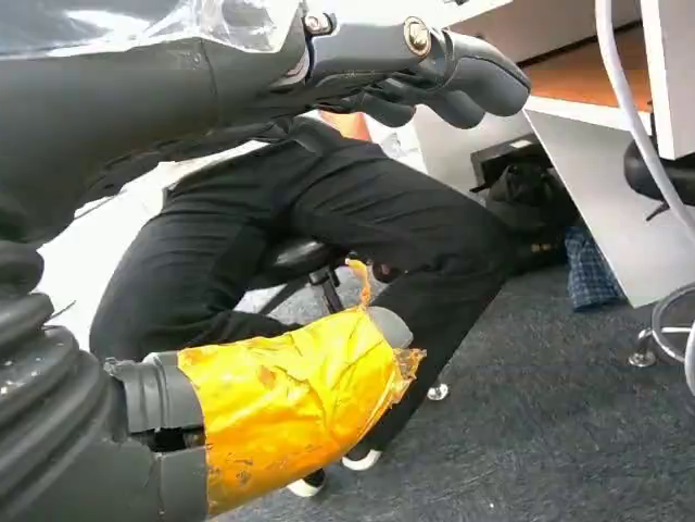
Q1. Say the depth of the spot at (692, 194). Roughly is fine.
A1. 560 mm.

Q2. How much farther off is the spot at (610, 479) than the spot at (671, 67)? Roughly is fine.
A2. 404 mm.

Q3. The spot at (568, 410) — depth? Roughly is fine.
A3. 798 mm.

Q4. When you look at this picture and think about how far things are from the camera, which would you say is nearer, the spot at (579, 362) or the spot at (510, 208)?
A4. The spot at (579, 362).

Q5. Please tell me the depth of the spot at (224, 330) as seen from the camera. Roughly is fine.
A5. 659 mm.

